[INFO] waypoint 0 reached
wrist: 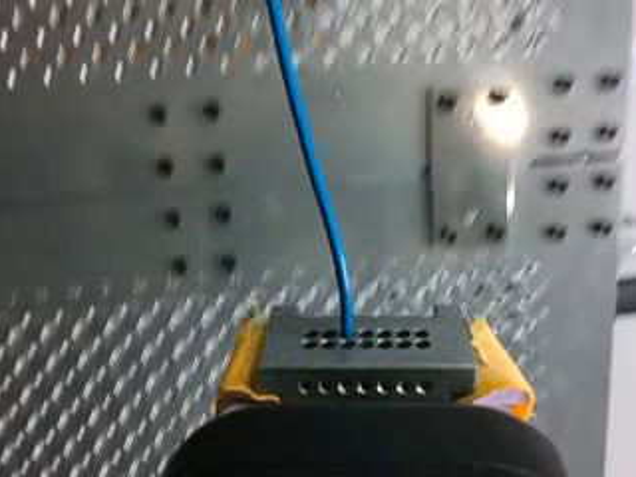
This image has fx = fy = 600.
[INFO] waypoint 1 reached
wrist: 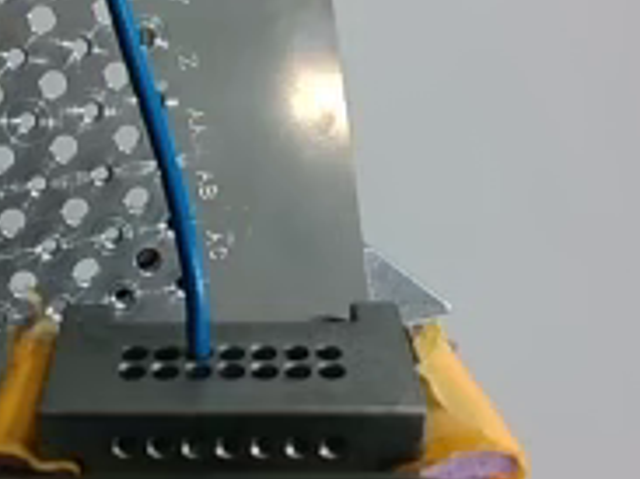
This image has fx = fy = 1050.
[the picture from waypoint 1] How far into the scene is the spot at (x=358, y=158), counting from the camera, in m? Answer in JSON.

{"value_m": 0.379}

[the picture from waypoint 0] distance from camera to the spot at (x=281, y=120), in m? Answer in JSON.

{"value_m": 0.362}

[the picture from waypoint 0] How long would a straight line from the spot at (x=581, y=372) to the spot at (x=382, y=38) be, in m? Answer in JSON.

{"value_m": 0.261}

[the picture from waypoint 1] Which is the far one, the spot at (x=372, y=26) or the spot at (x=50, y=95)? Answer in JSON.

{"value": "spot at (x=372, y=26)"}

